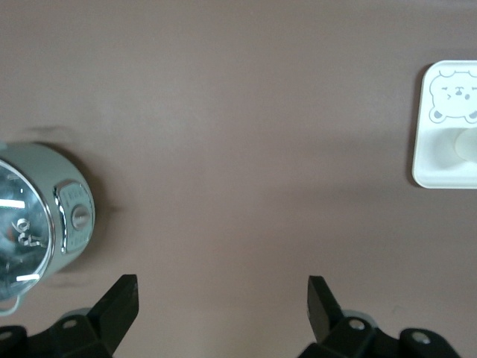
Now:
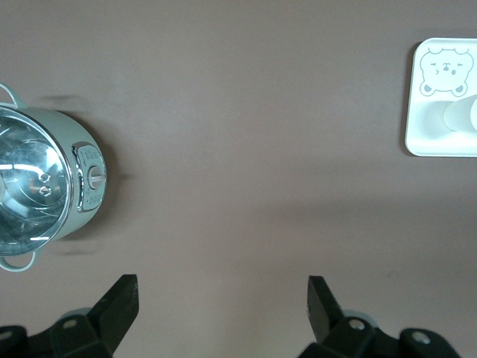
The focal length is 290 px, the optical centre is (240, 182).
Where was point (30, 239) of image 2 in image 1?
[17, 278]
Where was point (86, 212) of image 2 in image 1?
[71, 253]
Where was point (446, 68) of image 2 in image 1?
[458, 93]
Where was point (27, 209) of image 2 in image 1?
[13, 245]
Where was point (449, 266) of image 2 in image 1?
[458, 302]
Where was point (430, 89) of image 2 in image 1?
[440, 115]
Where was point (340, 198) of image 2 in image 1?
[341, 231]
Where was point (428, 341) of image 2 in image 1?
on the gripper
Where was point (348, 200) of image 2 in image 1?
[349, 233]
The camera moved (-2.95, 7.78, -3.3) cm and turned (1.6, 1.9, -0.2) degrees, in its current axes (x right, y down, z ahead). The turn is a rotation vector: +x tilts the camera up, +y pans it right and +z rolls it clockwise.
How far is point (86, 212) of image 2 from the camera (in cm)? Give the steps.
In image 1: (71, 253)
Lens distortion: small
Without the rotation = (71, 253) rotated by (-1.6, -1.9, 0.2) degrees = (56, 263)
Parallax in y = 263 − 212 = 51 px
Pixels from centre = 263 − 182 = 81 px
Depth = (focal length × move down − pixels from centre × move ahead) / parallax = (290 × 7.78 − 81 × (-3.3)) / 51 = (2256.2 − (-267.3)) / 51 = 2523.5 / 51 = 49.5 cm
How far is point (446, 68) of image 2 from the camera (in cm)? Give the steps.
In image 1: (458, 93)
Lens distortion: small
Without the rotation = (458, 93) rotated by (-1.6, -1.9, 0.2) degrees = (442, 104)
Parallax in y = 104 − 68 = 36 px
Pixels from centre = 104 − 182 = -78 px
Depth = (focal length × move down − pixels from centre × move ahead) / parallax = (290 × 7.78 − (-78) × (-3.3)) / 36 = (2256.2 − 257.4) / 36 = 1998.8 / 36 = 55.5 cm
